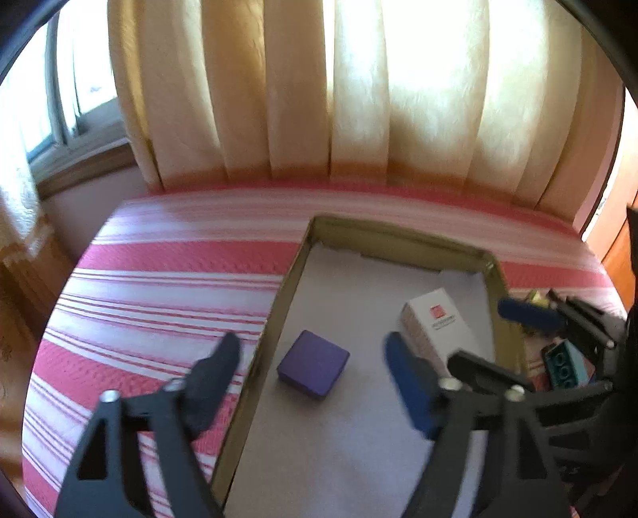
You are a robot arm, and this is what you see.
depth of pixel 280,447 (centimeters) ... 13.3
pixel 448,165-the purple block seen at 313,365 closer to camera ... purple block seen at 313,365
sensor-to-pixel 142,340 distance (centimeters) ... 18.4
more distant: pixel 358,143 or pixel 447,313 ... pixel 358,143
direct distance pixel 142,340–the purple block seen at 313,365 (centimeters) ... 16.4
